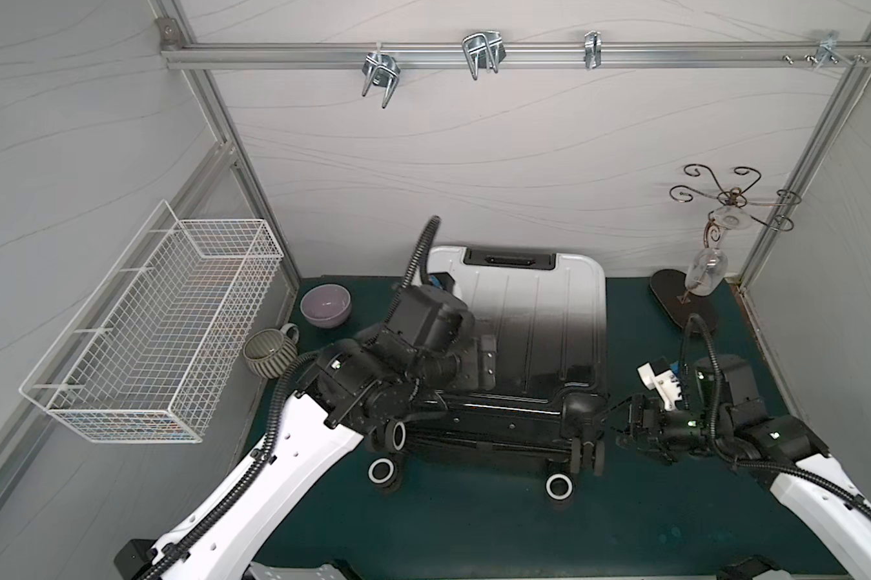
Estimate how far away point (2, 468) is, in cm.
50.2
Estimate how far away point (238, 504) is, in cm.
39.3
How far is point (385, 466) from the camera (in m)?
0.87
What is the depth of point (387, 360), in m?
0.48
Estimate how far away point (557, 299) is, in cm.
89.5
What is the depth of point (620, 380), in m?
0.79
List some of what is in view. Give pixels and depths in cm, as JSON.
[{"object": "black metal hook stand", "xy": [689, 311], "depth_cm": 116.8}, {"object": "small metal hook clamp", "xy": [593, 55], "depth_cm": 79.6}, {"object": "clear wine glass", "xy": [707, 270], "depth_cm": 100.3}, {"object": "metal bracket clamp", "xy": [829, 50], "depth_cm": 78.3}, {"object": "aluminium cross rail", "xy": [174, 55], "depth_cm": 78.8}]
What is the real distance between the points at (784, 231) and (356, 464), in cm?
111.5
